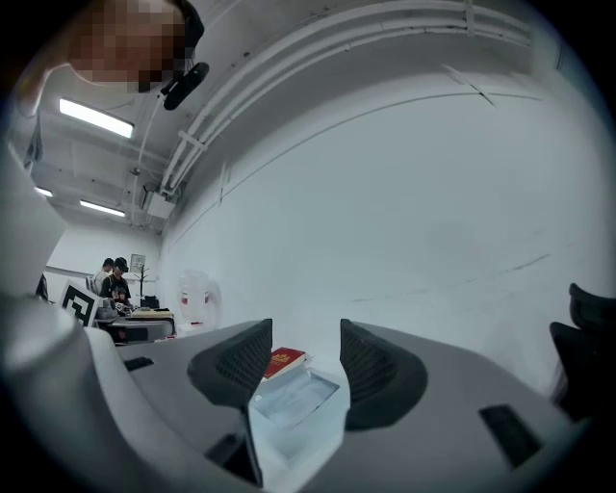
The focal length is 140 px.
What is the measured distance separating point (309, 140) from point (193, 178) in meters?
2.707

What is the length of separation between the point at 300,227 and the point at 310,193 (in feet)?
0.698

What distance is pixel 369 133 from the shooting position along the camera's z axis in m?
0.672

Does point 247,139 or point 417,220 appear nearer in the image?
point 417,220

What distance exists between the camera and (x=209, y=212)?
1.539m

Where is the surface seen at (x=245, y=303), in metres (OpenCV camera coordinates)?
(-0.419, 0.388, 0.927)

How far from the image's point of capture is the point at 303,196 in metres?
0.827

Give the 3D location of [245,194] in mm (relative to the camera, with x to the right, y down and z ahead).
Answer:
(-523, -468, 1160)

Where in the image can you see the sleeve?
(294, 402)

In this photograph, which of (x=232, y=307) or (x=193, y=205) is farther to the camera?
(x=193, y=205)

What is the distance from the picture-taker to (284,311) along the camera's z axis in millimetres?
757

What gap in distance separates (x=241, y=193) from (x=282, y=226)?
67.5 centimetres

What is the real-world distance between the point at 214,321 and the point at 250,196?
3.808 ft

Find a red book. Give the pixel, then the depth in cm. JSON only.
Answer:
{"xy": [284, 362], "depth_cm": 56.7}

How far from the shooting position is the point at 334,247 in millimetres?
677

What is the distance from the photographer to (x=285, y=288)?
2.556 feet

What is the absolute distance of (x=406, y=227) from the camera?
523 mm

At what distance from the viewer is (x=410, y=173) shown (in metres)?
0.538

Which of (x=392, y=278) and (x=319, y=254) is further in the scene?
(x=319, y=254)
